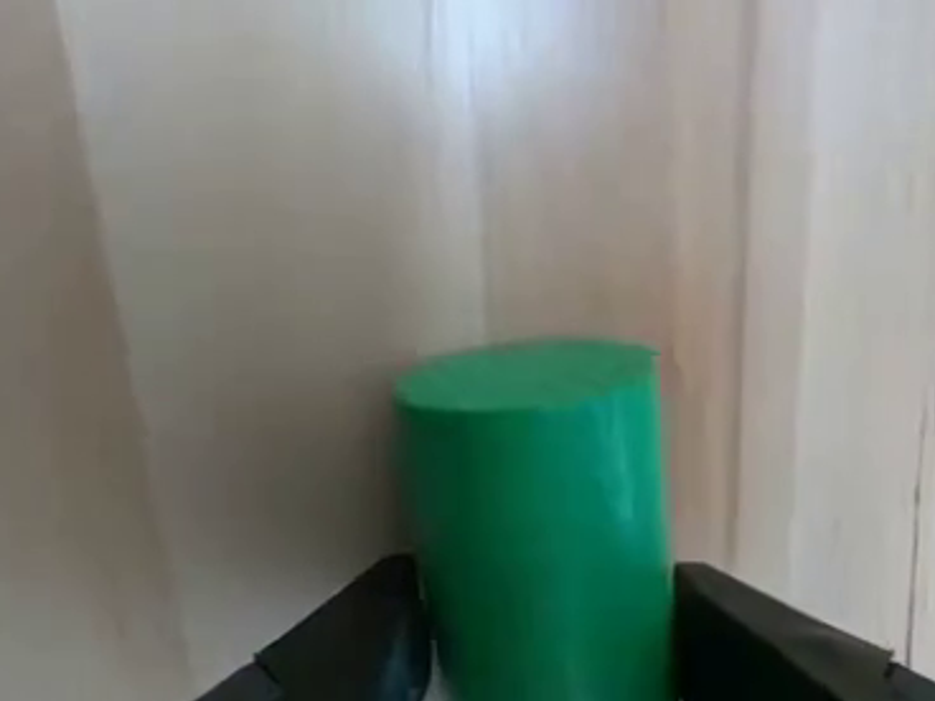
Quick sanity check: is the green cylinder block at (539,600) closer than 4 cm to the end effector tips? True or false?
True

